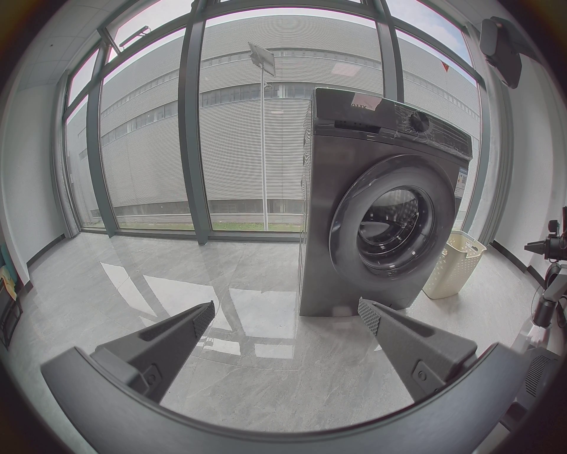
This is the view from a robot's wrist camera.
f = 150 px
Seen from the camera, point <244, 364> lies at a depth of 441 mm.
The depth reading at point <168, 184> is 1152 mm.
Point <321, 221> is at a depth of 426 mm.
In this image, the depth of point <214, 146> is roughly 1023 mm.
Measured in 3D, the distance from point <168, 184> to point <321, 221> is 1394 mm.
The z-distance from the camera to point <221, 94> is 850 mm.
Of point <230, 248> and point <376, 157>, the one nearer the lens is point <376, 157>.
